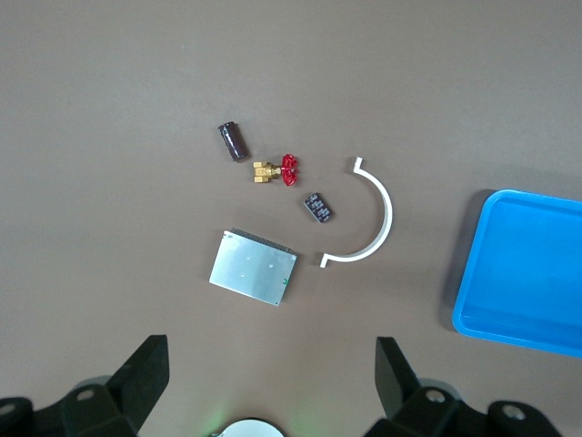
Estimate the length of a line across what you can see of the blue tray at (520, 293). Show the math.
True span ≈ 26.2 cm
Opposite edges: (515, 345), (544, 195)
Span in the image = √((544 − 515)² + (345 − 195)²) = 153 px
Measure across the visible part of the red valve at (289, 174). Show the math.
True span ≈ 5.1 cm
Opposite edges: (289, 154), (289, 186)
Span in the image = 186 − 154 = 32 px
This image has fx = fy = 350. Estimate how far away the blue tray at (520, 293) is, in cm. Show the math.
Distance from the camera = focal length × true span ÷ span in the image = 350 × 26.2 ÷ 153 = 59.9 cm
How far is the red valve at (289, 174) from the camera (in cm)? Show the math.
Distance from the camera = focal length × true span ÷ span in the image = 350 × 5.1 ÷ 32 = 55.8 cm
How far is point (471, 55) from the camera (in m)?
0.56
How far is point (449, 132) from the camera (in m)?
0.59
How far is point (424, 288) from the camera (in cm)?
63.6
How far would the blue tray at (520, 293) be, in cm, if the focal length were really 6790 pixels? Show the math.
Distance from the camera = focal length × true span ÷ span in the image = 6790 × 26.2 ÷ 153 = 1162.7 cm
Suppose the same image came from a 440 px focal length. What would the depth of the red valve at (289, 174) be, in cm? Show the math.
Distance from the camera = focal length × true span ÷ span in the image = 440 × 5.1 ÷ 32 = 70.1 cm
